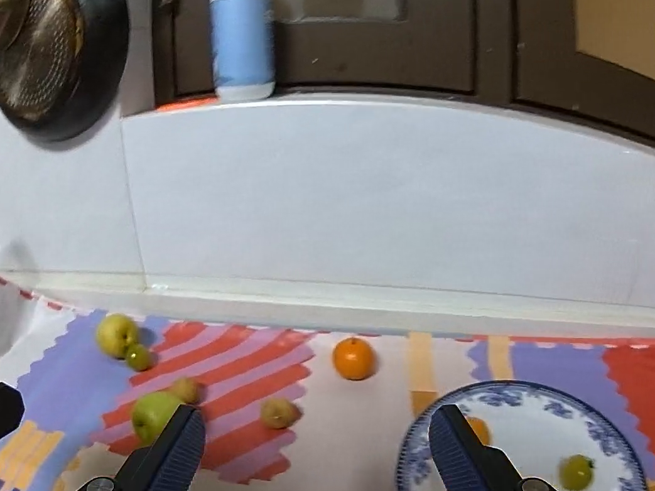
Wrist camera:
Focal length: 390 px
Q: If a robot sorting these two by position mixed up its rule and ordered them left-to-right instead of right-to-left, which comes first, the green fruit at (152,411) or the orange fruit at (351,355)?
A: The green fruit.
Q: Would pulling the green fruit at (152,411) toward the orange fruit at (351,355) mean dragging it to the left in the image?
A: No.
